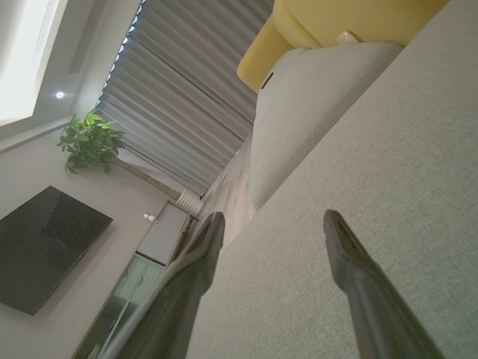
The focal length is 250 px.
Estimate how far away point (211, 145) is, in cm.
402.7
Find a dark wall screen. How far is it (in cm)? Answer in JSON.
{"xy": [27, 249], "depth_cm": 206.0}
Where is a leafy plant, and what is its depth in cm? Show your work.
Location: (88, 142)
Opposite edges: (74, 173), (103, 120)
Apparent size = sqrt((103 - 74)^2 + (173 - 120)^2) = 60 px
Actual size ≈ 78.4 cm
Distance = focal length * actual size / apparent size = 250 * 78.4 / 60 = 326.7 cm
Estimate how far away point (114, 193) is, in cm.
324.6
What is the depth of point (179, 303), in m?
0.067
